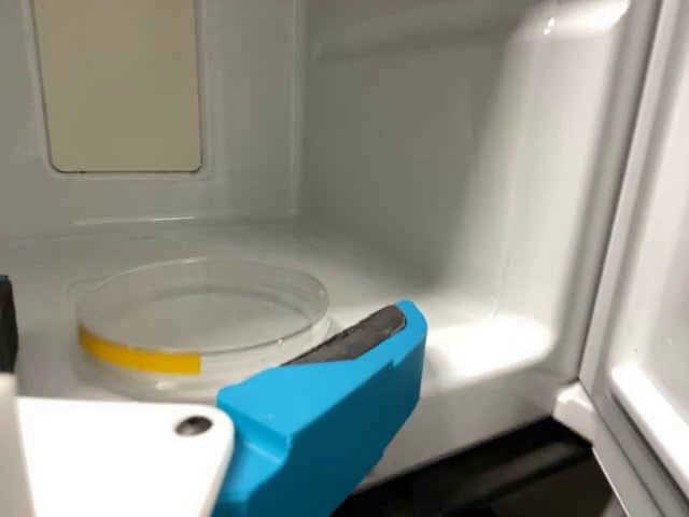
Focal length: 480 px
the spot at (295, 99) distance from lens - 39 centimeters
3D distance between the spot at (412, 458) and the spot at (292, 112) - 30 centimeters
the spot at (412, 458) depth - 18 centimeters
